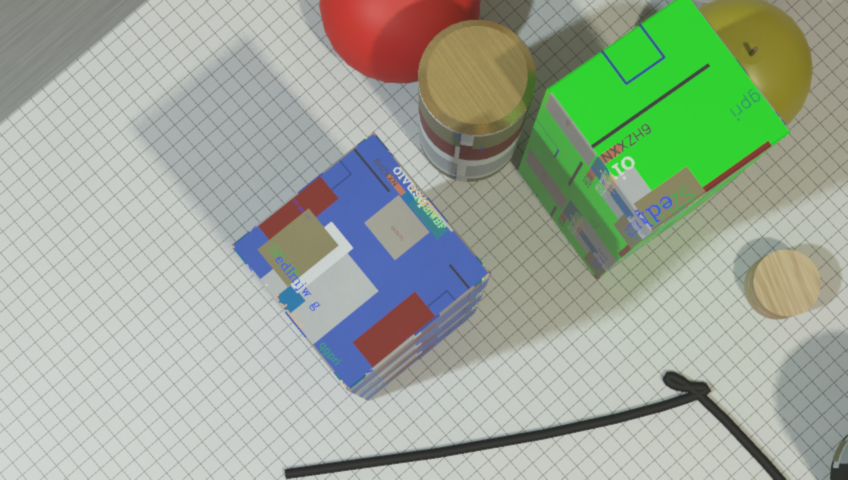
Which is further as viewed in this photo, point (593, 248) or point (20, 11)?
point (20, 11)

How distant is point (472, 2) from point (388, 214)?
203mm

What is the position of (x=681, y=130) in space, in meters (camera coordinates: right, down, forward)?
(0.104, -0.044, 0.596)

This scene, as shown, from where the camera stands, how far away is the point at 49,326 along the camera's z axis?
0.778 meters

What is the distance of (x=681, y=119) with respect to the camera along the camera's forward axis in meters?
0.596

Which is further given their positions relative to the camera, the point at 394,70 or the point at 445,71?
the point at 394,70

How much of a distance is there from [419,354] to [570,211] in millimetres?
102

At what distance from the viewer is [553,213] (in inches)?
30.36

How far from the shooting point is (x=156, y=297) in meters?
0.780

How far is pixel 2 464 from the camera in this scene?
769 millimetres

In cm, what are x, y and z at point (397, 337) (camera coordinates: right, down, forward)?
(-1.0, 3.8, 57.0)

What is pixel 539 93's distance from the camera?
0.794 meters

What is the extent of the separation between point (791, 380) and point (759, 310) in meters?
0.041

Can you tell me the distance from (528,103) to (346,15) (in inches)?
4.80

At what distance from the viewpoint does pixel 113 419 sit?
2.533 feet

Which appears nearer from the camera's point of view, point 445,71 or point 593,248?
point 445,71

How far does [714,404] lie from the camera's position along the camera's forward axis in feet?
2.519
